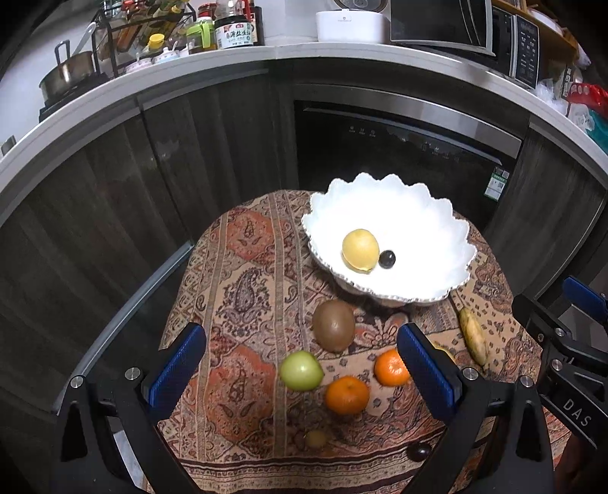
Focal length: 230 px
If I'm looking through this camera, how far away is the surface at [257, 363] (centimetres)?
Approximately 27.1 centimetres.
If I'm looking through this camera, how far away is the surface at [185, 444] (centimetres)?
Approximately 19.2 centimetres.
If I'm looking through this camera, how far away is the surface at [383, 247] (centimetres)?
Approximately 38.7 centimetres.
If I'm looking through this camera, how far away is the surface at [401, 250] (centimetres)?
Approximately 37.9 centimetres.
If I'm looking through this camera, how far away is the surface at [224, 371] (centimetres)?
Approximately 26.3 centimetres.
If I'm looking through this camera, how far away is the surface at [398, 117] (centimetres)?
Approximately 44.1 centimetres.
